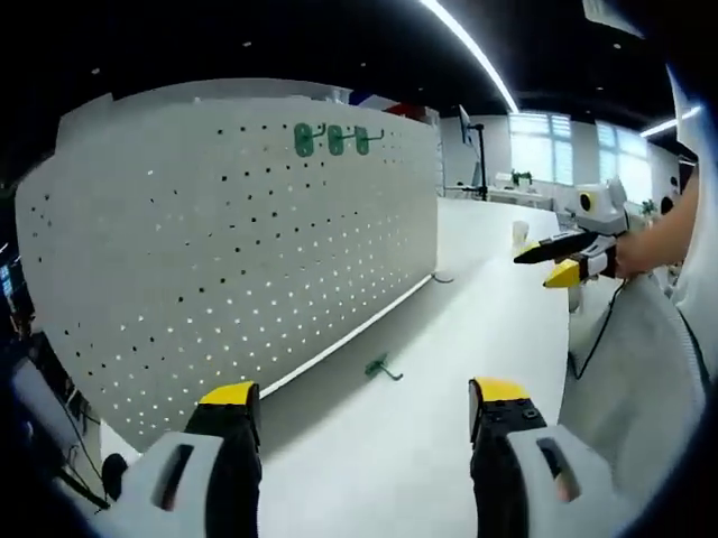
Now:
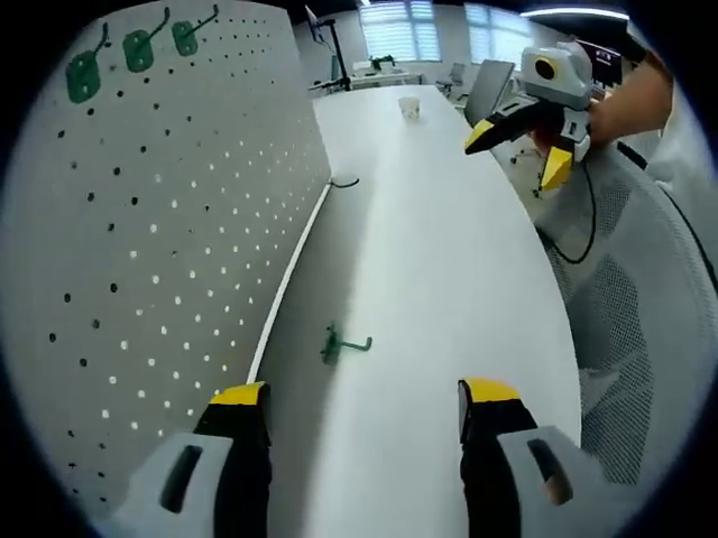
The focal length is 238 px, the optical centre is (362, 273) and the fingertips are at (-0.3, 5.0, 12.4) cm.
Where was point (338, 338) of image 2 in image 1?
[383, 364]
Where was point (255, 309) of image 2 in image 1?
[331, 331]
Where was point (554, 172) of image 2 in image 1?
[557, 273]
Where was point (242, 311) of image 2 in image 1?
[322, 327]
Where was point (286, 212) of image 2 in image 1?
[391, 279]
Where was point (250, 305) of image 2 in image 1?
[328, 328]
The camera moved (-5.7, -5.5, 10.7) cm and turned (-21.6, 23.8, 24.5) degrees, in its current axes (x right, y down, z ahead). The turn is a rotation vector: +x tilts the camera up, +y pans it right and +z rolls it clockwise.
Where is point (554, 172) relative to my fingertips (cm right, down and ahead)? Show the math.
Same point in image 1: (557, 273)
Lens distortion: large, but it has little effect on this depth
With the camera's turn undone = (557, 273) rotated by (21.6, -23.8, -24.5) degrees = (410, 133)
Parallax in x = 410 - 554 = -144 px
Pixels from centre = 410 - 362 = 48 px
Depth = (focal length · move right - pixels from centre · move ahead) / parallax = (238 · (-5.7) - 48 · 10.7) / (-144) = (-1356.6 - 513.6) / (-144) = -1870.2 / (-144) = 13.0 cm
Right of the camera ≈ 15.4 cm
Down from the camera ≈ -8.1 cm
From the fingertips = (right, down, depth) - fingertips = (15.4, -8.1, 13.0) - (-0.3, 5.0, 12.4) = (15.7, -13.1, 0.6) cm
If I closed now, would that point be between the fingertips? no
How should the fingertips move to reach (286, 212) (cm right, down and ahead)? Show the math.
Same point in image 1: (391, 279)
Lens distortion: too large to triangulate
Depth ≈ 29.5 cm
Right of the camera ≈ -10.0 cm
Down from the camera ≈ -8.0 cm
From the fingertips = (right, down, depth) - fingertips = (-10.0, -8.0, 29.5) - (-0.3, 5.0, 12.4) = (-9.7, -13.0, 17.1) cm
If I closed now, would that point be between the fingertips? no
